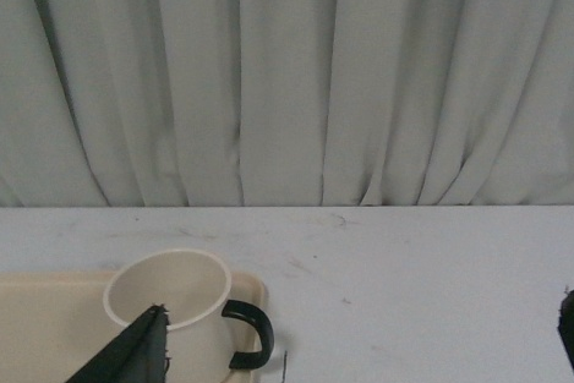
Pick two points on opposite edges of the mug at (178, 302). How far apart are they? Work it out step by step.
True span: about 11.6 cm
Edge pixels: (148, 257), (227, 375)
Span in the image = sqrt((227 - 148)^2 + (375 - 257)^2) = 142 px
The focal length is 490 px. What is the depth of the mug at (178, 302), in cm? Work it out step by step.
Distance from the camera = focal length * true span / span in the image = 490 * 11.6 / 142 = 40.0 cm
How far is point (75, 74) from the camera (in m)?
0.529
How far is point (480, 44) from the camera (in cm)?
48.1
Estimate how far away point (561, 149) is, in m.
0.565
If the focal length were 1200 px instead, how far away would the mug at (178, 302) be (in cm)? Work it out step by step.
Distance from the camera = focal length * true span / span in the image = 1200 * 11.6 / 142 = 98.0 cm
